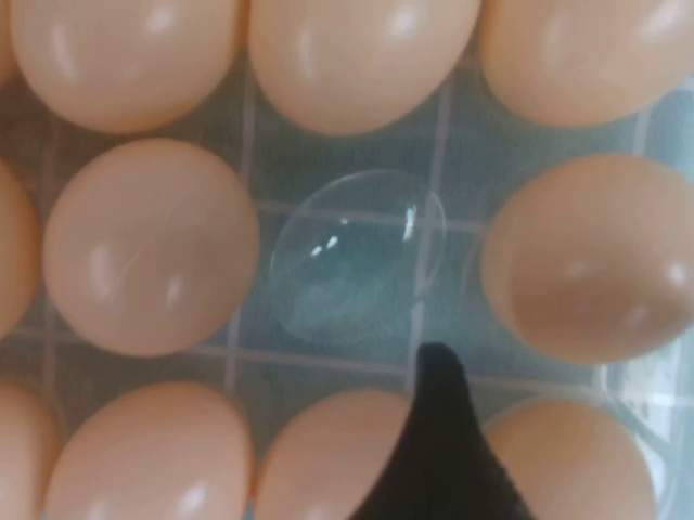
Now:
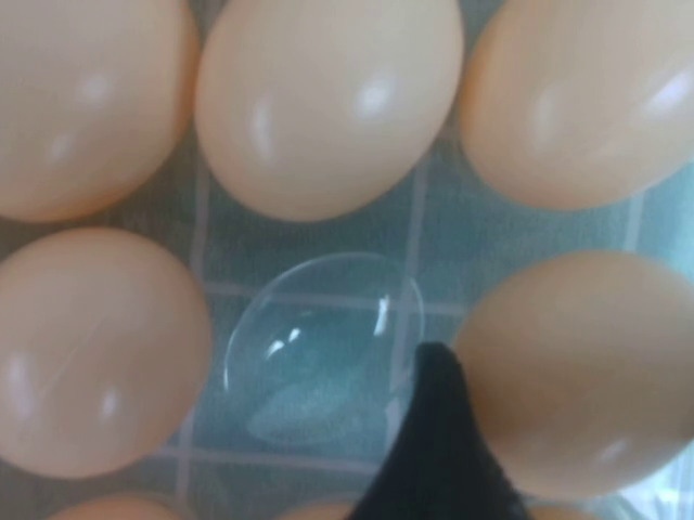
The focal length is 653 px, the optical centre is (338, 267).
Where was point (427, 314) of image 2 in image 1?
[449, 230]
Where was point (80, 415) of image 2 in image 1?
[152, 297]
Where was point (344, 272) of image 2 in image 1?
[374, 191]
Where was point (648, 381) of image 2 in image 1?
[638, 271]
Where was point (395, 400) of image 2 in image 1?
[420, 303]
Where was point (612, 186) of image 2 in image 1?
[614, 103]
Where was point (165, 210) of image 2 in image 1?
[215, 134]
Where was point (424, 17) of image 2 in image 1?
out of view
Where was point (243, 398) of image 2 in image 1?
[283, 303]
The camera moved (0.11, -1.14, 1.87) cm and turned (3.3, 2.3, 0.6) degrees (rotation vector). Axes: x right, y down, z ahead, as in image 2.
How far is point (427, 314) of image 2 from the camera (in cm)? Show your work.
Match in image 1: (449, 230)
Lens distortion: small
Without the rotation = (449, 230) rotated by (-3.3, -2.3, -0.6) degrees = (422, 267)
Disparity in y = 267 - 314 = -47 px
Pixels from centre = 267 - 267 = 0 px
Depth = (focal length · move down - pixels from centre · move ahead) / disparity = (653 · (-1.14) - 0 · 1.87) / (-47) = (-744.42 - 0) / (-47) = -744.42 / (-47) = 15.8 cm
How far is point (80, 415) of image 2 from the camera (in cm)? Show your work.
Match in image 1: (152, 297)
Lens distortion: small
Without the rotation = (152, 297) rotated by (-3.3, -2.3, -0.6) degrees = (123, 338)
Disparity in y = 338 - 415 = -77 px
Pixels from centre = 338 - 267 = 71 px
Depth = (focal length · move down - pixels from centre · move ahead) / disparity = (653 · (-1.14) - 71 · 1.87) / (-77) = (-744.42 - 132.77) / (-77) = -877.19 / (-77) = 11.4 cm
